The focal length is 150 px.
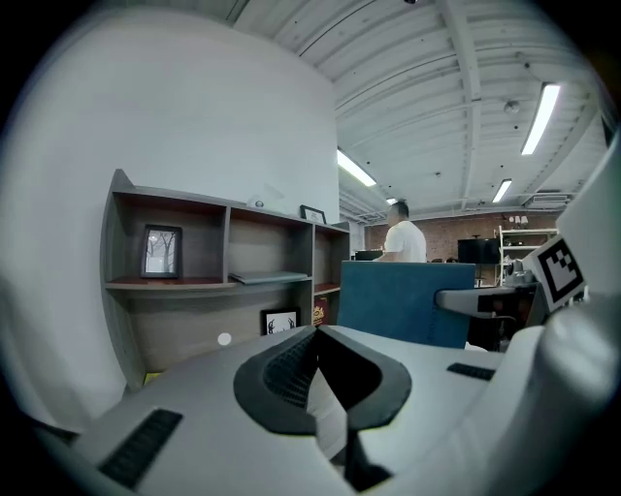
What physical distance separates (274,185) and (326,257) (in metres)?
0.447

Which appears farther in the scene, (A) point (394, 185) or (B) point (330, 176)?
(A) point (394, 185)

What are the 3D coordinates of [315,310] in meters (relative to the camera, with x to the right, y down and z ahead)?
(0.012, 0.284, 0.673)

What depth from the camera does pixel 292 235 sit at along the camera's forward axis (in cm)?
64.6

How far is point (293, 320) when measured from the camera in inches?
22.83

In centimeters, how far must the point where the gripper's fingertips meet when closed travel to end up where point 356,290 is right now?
13.7

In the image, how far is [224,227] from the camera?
350 mm

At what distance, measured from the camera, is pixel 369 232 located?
214.85 inches

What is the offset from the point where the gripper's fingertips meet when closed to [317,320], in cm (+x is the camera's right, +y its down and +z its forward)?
(1.4, 28.4, 56.9)

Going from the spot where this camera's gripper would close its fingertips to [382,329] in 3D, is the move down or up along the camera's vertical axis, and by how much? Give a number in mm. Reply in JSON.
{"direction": "down", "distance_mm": 66}

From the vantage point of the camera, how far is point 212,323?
414 mm

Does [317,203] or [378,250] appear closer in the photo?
[317,203]

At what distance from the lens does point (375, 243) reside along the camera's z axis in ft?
17.233

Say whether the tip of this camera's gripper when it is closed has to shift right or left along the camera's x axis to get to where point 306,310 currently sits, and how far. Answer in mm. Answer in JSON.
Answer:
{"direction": "left", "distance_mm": 36}

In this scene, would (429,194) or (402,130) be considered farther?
(429,194)

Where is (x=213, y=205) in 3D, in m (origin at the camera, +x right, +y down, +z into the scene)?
(-0.264, -0.122, 0.338)

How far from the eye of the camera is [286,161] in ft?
2.073

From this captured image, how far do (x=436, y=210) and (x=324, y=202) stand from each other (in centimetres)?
514.4

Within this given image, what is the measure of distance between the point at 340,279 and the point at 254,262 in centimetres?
44.1

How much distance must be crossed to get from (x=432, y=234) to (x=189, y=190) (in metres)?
5.611

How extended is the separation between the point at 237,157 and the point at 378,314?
26.26 inches

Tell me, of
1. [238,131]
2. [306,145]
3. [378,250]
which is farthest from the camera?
[378,250]

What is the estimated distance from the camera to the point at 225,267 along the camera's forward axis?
13.68 inches

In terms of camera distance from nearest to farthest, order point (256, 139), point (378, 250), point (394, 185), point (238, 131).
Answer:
point (238, 131) → point (256, 139) → point (378, 250) → point (394, 185)

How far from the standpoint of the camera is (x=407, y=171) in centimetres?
244.9

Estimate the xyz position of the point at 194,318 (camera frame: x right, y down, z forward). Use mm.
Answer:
(-384, 217, 374)

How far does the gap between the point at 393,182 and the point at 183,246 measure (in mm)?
3754
